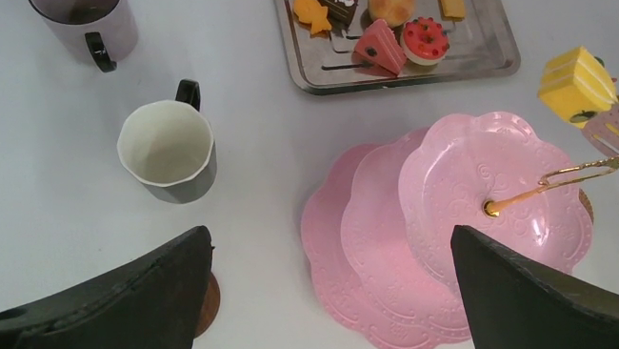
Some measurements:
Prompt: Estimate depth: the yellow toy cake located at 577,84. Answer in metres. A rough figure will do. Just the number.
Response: 0.26

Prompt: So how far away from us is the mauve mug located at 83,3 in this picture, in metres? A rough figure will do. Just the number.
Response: 0.48

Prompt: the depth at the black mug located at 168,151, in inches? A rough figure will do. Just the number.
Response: 18

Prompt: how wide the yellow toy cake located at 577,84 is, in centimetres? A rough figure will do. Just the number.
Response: 4

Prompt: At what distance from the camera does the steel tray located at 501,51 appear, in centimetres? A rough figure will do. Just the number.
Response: 62

